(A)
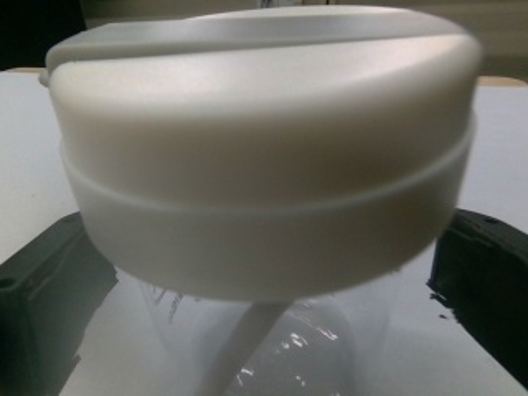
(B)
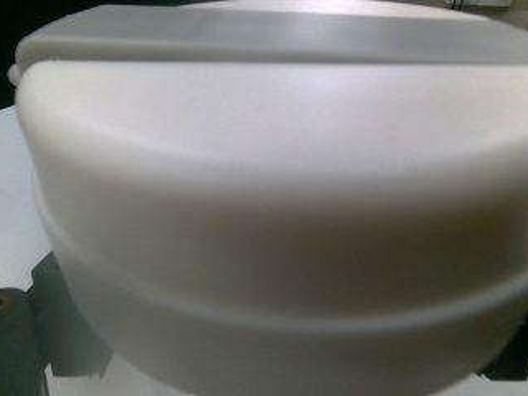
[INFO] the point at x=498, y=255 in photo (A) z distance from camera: 76 millimeters
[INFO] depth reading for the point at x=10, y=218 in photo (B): 249 millimeters
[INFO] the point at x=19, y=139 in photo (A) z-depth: 327 millimeters
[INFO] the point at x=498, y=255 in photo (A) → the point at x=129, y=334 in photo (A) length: 141 millimeters
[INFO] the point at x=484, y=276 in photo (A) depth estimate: 79 millimeters
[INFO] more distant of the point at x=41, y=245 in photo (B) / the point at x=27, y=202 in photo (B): The point at x=27, y=202 in photo (B)
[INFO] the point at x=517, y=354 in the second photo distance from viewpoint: 80 millimeters
